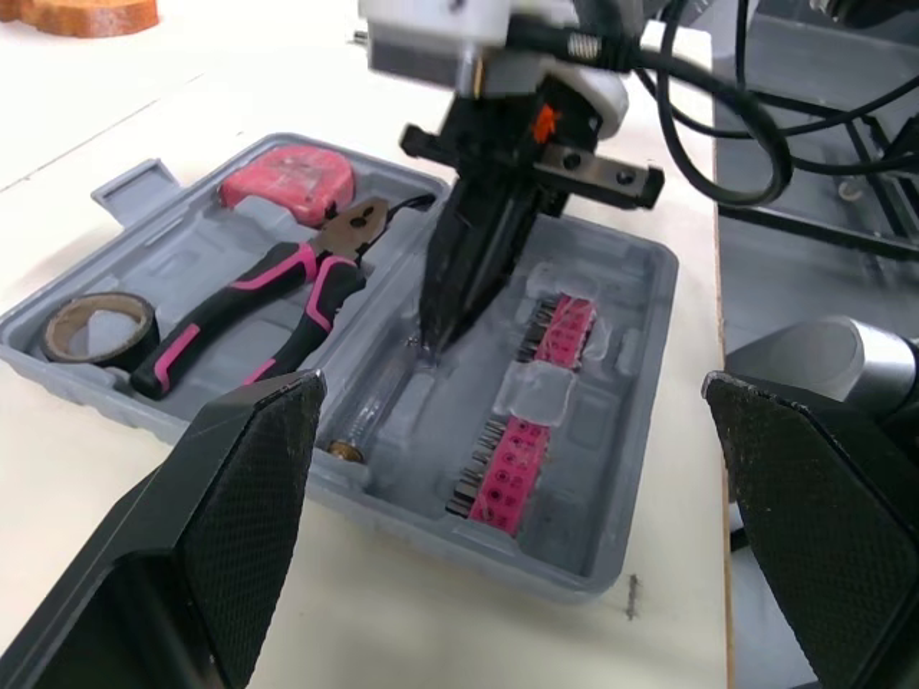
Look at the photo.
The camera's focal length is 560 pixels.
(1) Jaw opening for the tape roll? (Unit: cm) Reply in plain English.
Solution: I'd put it at 4.3 centimeters.
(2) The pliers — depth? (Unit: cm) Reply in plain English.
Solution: Maybe 26.3 centimeters.
